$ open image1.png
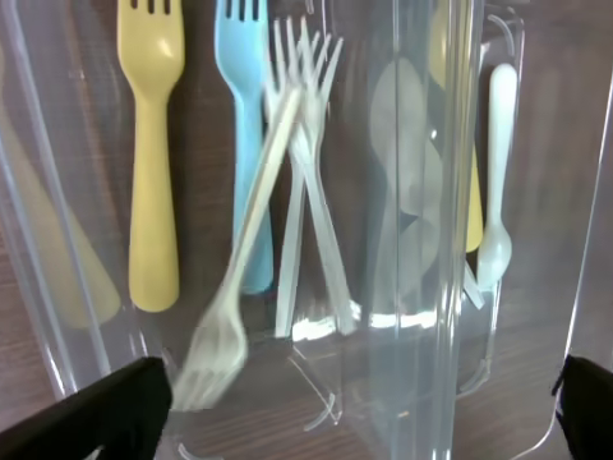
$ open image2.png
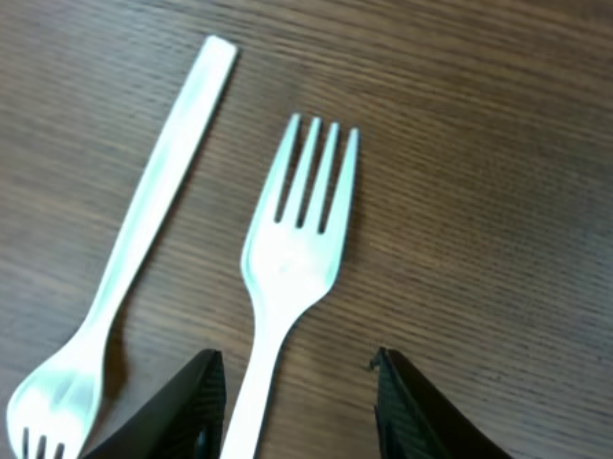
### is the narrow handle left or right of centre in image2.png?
left

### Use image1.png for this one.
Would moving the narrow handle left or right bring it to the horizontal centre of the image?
right

